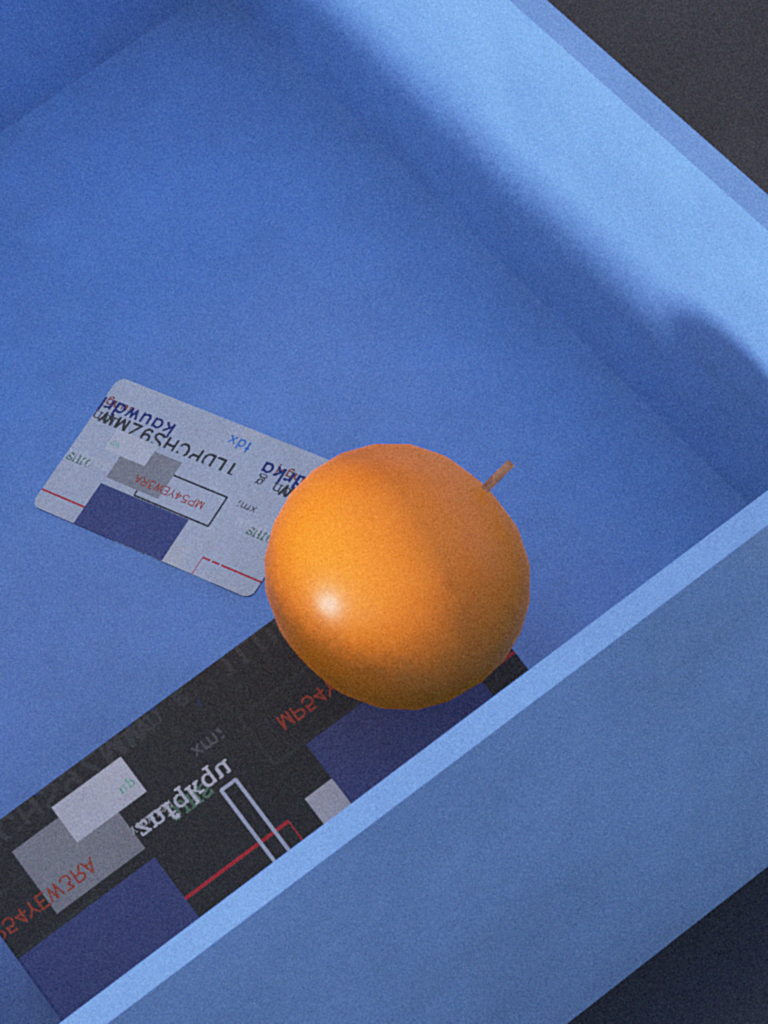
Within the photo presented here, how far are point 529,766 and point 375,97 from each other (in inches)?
12.95

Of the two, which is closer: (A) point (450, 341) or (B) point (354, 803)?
(B) point (354, 803)

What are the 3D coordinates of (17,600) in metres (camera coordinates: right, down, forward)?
(-0.116, 0.028, 0.860)

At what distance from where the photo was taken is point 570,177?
77.5 centimetres

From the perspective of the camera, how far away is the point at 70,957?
733 millimetres

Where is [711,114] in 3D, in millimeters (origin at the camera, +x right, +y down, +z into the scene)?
(110, -133, 909)

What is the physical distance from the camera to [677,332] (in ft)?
2.559

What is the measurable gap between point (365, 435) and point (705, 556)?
0.256 meters

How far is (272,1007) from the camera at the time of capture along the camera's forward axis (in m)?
0.638

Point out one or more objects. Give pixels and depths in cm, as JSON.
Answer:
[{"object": "card", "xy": [177, 485], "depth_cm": 86.9}]

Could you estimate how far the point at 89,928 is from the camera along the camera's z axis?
0.735 m

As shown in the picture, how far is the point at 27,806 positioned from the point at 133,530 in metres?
0.143

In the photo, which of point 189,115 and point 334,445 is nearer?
point 334,445

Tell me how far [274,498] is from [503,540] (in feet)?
0.548

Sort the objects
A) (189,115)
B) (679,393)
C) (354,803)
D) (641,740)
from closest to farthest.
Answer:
(354,803), (641,740), (679,393), (189,115)

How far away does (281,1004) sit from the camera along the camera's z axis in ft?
2.099

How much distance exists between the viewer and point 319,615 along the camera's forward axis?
27.44 inches

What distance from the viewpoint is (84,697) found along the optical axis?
83.6 centimetres
